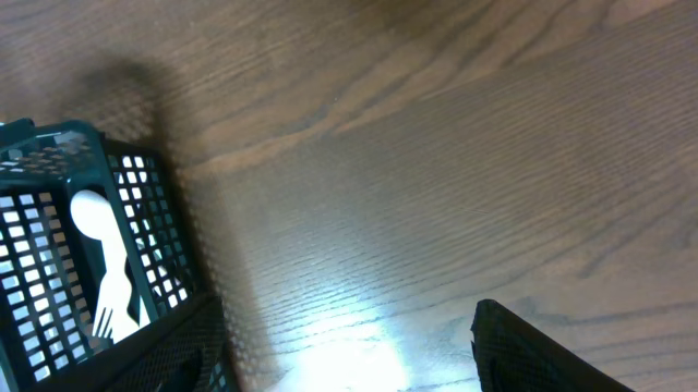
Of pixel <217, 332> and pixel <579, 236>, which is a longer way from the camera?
pixel <579, 236>
